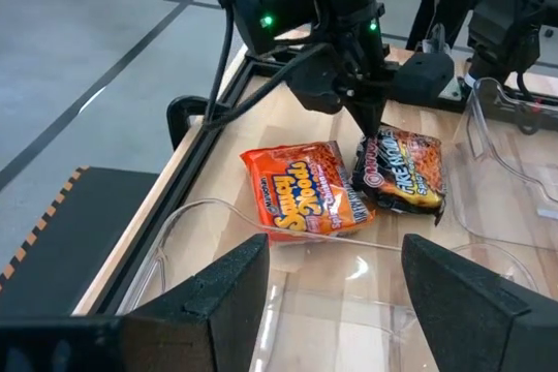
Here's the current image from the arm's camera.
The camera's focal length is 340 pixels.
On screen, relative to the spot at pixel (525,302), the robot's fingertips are higher.
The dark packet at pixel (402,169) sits 27.0 cm from the gripper's fingertips.
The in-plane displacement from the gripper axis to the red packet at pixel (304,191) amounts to 1.3 cm to the left and 6.5 cm down.
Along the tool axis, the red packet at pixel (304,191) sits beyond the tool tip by 22.8 cm.
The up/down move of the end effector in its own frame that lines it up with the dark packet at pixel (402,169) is 4.8 cm down.
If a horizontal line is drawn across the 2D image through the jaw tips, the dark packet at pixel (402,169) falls above it.
